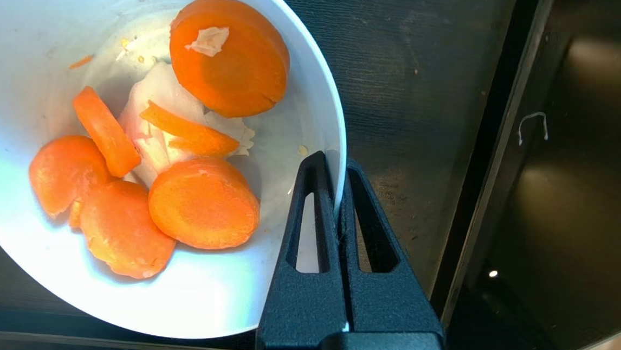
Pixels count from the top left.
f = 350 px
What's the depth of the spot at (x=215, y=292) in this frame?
13.1 centimetres
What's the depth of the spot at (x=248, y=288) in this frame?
13.2 centimetres
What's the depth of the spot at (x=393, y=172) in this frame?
14.4 centimetres
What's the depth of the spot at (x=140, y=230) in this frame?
12.7 centimetres
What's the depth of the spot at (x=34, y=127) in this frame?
11.8 centimetres
